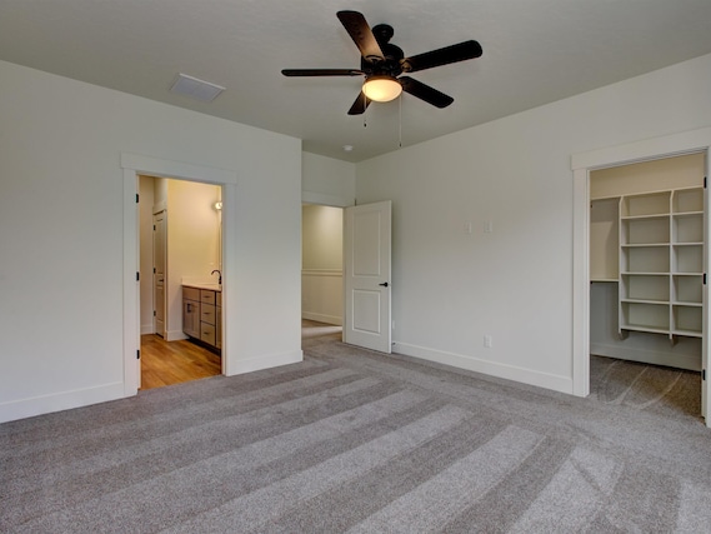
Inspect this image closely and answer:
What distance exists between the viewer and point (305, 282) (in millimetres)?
8114

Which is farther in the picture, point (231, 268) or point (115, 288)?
point (231, 268)

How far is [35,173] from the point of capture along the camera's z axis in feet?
10.00

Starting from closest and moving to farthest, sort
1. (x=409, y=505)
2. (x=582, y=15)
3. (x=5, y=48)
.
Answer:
(x=409, y=505), (x=582, y=15), (x=5, y=48)

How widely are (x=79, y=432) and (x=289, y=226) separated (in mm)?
2701

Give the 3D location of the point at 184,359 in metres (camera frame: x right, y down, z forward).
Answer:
(-2.12, 1.15, 4.72)

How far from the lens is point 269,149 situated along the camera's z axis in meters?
4.34

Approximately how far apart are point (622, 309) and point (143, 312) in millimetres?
7089

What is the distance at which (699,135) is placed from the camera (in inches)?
103

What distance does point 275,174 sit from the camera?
4.39 meters

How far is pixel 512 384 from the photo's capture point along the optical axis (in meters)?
3.60

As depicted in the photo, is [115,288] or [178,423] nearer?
[178,423]

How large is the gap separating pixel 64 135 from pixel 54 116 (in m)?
0.15

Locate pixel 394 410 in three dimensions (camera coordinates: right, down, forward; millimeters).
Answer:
(318, 1162, 2990)

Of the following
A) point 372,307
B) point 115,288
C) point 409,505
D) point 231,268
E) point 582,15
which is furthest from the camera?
point 372,307

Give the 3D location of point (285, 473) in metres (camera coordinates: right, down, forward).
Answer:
(-0.40, 1.18, 2.15)

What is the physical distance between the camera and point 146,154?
3.53m

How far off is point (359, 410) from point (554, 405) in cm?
163

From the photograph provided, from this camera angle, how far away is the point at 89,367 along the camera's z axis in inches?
129

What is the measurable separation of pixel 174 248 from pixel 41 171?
276cm

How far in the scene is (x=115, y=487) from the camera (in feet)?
6.74

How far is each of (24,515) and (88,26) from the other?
2791mm
